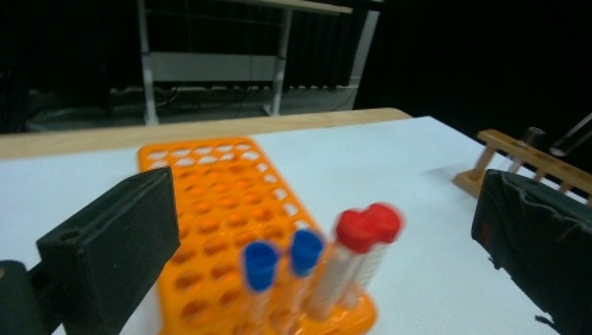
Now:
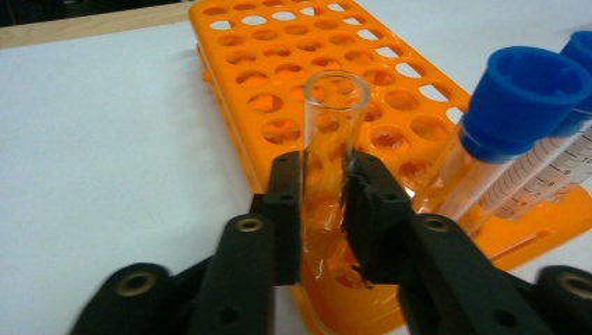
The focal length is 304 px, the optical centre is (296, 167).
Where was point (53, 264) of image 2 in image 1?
out of view
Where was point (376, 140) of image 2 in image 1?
hidden
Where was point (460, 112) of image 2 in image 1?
hidden
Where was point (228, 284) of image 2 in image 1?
on the gripper
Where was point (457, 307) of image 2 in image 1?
on the gripper
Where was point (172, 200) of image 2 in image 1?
hidden
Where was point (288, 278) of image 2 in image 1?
out of view
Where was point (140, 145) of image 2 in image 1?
hidden
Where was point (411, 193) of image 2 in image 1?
hidden
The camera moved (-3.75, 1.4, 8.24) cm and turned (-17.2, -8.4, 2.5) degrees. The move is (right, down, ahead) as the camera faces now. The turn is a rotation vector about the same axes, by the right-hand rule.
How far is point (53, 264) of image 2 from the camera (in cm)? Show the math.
Match in image 1: out of view, so can't triangulate
Depth by eye ≈ 14.7 cm
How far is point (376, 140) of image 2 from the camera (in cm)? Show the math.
Match in image 1: hidden, so can't triangulate
Depth by eye ≈ 14.6 cm
